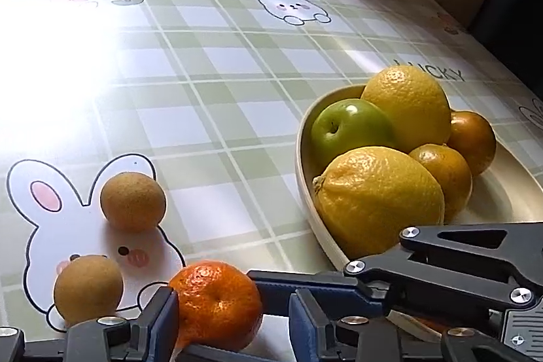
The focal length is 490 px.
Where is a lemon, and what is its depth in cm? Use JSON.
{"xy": [371, 192], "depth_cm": 20.4}
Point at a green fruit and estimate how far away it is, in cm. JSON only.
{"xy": [349, 124], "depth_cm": 25.0}
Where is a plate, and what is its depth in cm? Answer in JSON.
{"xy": [506, 194], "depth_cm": 30.9}
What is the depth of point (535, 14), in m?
0.549
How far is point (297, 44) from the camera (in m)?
0.384
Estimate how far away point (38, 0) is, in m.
0.332
